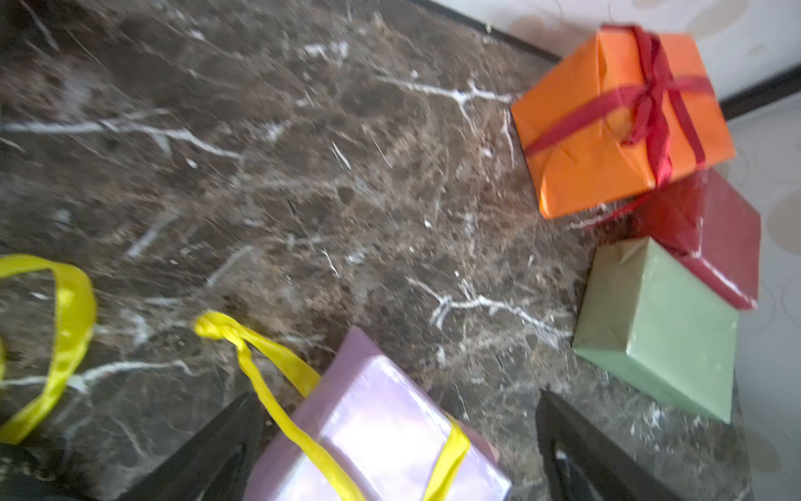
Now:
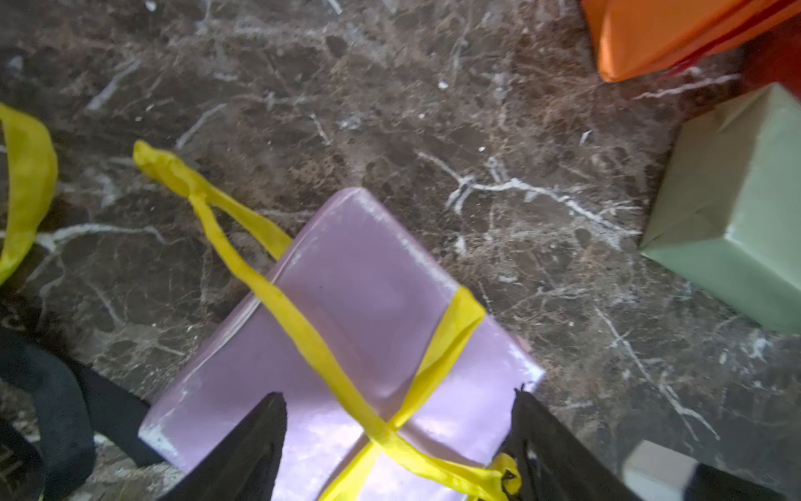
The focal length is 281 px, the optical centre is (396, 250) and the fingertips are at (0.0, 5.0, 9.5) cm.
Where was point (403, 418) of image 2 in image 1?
out of view
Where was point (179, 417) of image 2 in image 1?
out of view
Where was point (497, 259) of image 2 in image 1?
[469, 364]
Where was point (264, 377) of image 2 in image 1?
out of view
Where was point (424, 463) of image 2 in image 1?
out of view
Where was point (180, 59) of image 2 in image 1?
[214, 208]
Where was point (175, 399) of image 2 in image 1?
out of view
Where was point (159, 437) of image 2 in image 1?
out of view
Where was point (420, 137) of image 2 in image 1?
[410, 267]
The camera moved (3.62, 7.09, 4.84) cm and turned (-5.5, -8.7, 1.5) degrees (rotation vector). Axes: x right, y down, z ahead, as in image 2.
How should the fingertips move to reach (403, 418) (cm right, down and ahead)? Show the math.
Same point in image 1: out of view, so can't triangulate
Depth ≈ 12.1 cm
Right of the camera ≈ 0.3 cm
Down from the camera ≈ 6.8 cm
Offset = (right, down, depth) - fingertips = (0.3, 6.8, 12.1) - (0.0, 5.0, 9.5) = (0.3, 1.8, 2.6) cm
If I closed now, would that point be between the fingertips? no
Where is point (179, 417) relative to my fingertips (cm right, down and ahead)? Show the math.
Same point in image 1: out of view, so can't triangulate
Depth ≈ 11.0 cm
Right of the camera ≈ -8.5 cm
Down from the camera ≈ 6.2 cm
Offset = (right, down, depth) - fingertips = (-8.5, 6.2, 11.0) - (0.0, 5.0, 9.5) = (-8.5, 1.2, 1.5) cm
If I closed now, would that point be between the fingertips? no
